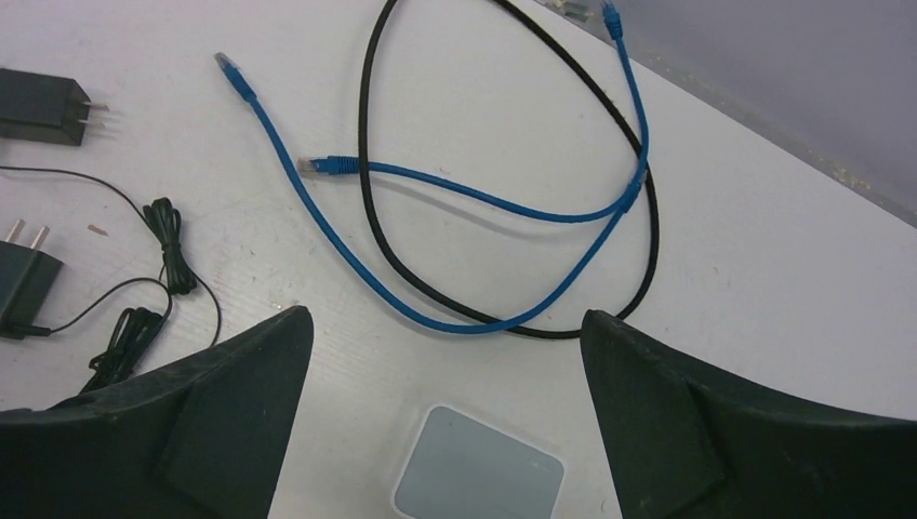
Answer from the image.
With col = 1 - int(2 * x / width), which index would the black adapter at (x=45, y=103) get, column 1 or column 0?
column 1
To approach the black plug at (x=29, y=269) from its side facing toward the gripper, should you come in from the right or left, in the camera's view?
right
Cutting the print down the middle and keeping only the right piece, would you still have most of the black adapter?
no
